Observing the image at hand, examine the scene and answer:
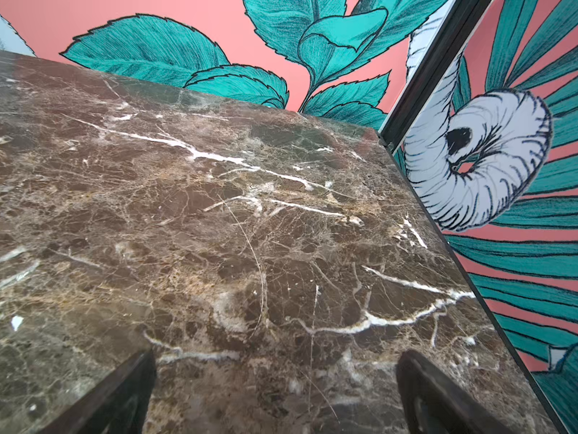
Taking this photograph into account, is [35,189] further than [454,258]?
No

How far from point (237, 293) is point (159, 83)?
32.4cm

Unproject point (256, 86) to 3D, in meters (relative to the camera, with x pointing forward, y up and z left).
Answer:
(0.410, 0.204, 0.057)

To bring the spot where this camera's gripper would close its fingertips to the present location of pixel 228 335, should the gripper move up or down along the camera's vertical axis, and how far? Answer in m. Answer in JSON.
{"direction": "down", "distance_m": 0.022}

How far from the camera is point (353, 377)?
0.166 meters

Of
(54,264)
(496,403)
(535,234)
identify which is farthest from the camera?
(535,234)

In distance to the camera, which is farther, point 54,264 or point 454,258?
point 454,258

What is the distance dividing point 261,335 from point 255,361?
1.6 centimetres

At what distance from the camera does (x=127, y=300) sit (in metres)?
0.154

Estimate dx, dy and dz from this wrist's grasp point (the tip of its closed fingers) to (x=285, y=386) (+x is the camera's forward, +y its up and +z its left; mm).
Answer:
(58, -47, -4)

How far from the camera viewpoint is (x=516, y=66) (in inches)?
12.36

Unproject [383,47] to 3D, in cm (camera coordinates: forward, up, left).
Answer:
(39.8, 24.8, -14.5)

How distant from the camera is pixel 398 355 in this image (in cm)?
18.5

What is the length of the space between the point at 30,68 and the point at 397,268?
1.572 ft

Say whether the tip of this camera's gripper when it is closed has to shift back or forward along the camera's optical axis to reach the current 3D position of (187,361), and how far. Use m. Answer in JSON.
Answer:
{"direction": "forward", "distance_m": 0.050}

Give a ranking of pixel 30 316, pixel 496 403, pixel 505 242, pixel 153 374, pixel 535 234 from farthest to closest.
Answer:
pixel 505 242
pixel 535 234
pixel 496 403
pixel 30 316
pixel 153 374

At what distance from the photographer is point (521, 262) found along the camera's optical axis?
28.2 centimetres

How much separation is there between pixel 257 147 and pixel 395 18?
0.279 m

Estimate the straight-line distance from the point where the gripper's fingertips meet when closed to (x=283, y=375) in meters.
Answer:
0.075

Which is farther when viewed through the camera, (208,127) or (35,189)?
(208,127)

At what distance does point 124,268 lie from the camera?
0.167 m

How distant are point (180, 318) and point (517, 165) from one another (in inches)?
15.02

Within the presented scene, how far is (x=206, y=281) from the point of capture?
179mm

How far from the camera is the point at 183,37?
352mm

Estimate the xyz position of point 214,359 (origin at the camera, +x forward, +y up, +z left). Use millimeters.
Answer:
(148, -84, 47)

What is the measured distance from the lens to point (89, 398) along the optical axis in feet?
0.206

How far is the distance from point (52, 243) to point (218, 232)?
0.117m
